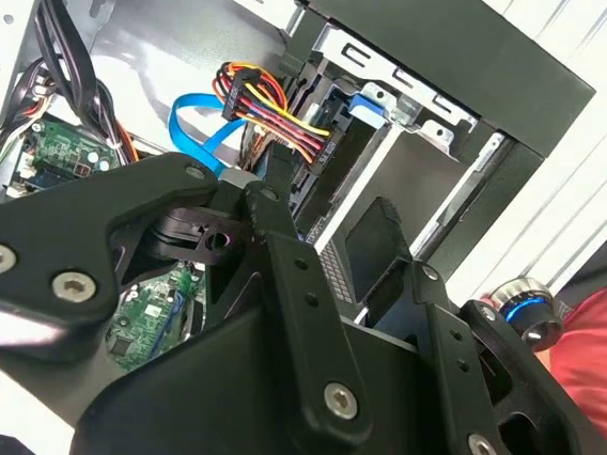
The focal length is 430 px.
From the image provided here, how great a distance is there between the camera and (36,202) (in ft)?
0.248

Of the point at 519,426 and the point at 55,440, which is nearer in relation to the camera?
the point at 55,440

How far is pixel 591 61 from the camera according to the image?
0.360m

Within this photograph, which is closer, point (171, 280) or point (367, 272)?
point (367, 272)

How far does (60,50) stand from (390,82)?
165 mm

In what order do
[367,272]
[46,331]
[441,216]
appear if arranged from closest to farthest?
[46,331], [367,272], [441,216]

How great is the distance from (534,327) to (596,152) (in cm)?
18.3

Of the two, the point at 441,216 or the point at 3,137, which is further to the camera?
the point at 3,137

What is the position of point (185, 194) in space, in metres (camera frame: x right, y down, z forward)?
(-0.028, -0.008, 0.100)

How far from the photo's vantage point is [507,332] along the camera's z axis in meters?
0.116

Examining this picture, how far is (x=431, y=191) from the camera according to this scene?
0.836 ft

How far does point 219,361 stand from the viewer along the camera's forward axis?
0.070 meters

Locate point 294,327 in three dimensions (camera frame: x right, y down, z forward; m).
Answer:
(-0.002, 0.017, 0.075)

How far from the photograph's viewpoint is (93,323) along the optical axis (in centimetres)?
6.3

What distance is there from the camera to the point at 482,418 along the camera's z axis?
0.078m

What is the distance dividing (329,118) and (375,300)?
103 millimetres

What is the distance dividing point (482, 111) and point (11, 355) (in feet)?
0.607

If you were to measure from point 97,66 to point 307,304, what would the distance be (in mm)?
309

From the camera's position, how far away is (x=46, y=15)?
0.183 metres

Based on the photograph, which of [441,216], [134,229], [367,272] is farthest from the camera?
[441,216]

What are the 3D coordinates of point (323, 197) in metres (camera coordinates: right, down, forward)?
(0.010, -0.016, 0.216)

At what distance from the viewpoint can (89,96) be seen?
224 mm

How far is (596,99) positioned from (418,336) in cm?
39.1
